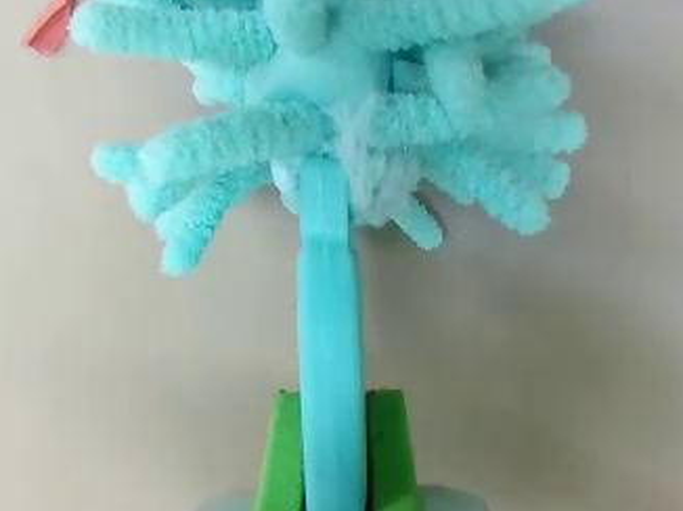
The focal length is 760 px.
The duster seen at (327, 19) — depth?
The photo places the duster seen at (327, 19) at a depth of 97 millimeters.

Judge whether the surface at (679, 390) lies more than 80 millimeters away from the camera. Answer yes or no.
Yes

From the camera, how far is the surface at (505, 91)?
The z-distance from the camera to the surface at (505, 91) is 107 millimeters.

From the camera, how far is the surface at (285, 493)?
In camera coordinates, the surface at (285, 493) has a depth of 113 millimeters.

